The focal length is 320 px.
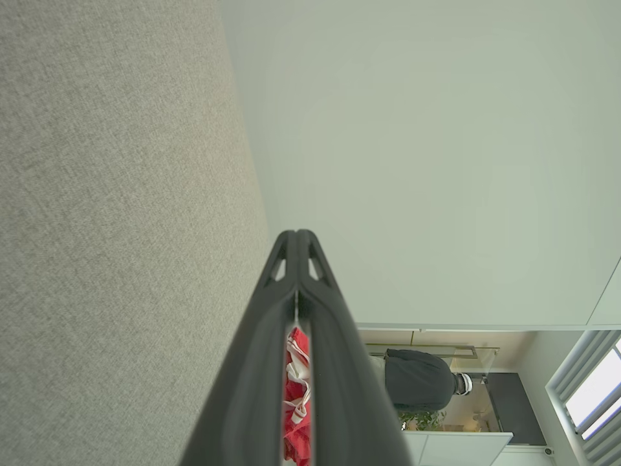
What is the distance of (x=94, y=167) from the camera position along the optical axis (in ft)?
0.563

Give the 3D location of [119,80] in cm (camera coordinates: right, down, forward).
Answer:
(-12.3, -9.9, 19.1)

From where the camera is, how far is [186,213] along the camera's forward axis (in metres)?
0.275

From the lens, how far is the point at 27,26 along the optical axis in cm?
13.1

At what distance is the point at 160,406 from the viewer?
234 mm

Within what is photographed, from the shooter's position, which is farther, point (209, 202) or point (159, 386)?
point (209, 202)

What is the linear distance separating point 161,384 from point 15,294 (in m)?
0.138

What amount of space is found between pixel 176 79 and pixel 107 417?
0.842ft

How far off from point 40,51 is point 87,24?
41mm

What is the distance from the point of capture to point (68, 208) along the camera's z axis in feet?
0.509

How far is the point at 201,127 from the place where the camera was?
307mm

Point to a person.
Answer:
(418, 388)

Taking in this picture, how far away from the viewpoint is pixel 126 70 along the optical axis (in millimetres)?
197

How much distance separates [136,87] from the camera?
20.8 cm

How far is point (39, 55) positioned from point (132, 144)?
0.072 metres

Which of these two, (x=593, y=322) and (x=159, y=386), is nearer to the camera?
(x=159, y=386)

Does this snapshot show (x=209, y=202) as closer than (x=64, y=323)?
No

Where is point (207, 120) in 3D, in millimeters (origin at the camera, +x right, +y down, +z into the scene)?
(-107, -119, 324)
